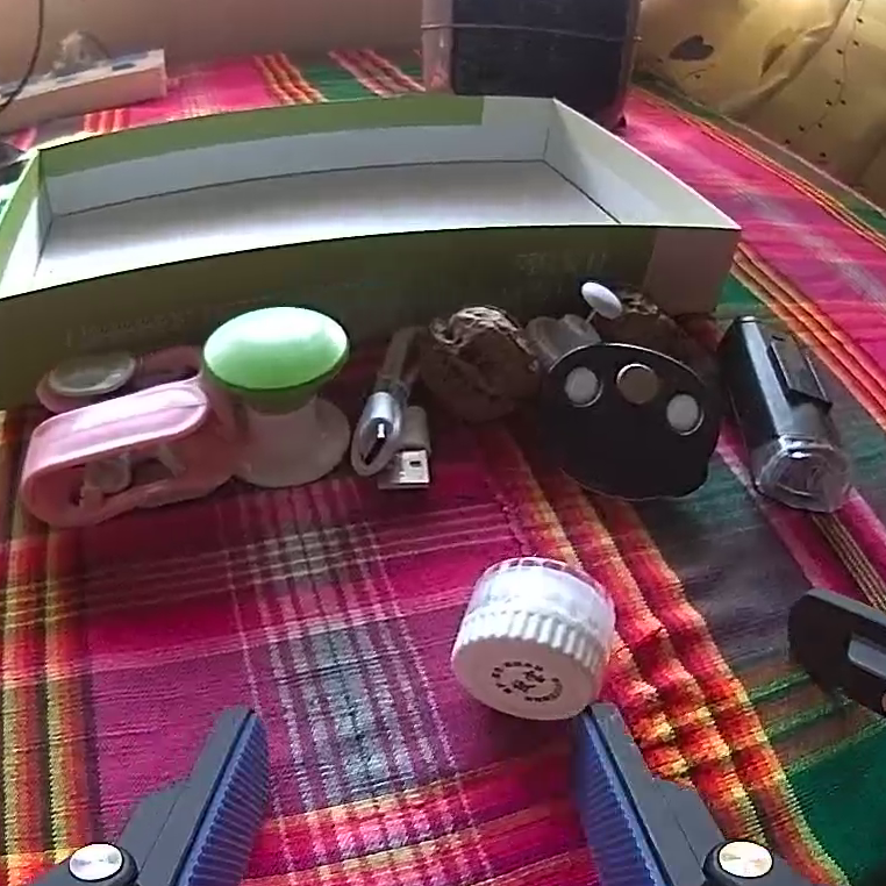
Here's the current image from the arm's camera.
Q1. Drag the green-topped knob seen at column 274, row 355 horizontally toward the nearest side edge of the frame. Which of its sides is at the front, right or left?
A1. left

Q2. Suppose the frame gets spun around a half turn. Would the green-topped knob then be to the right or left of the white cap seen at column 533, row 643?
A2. right

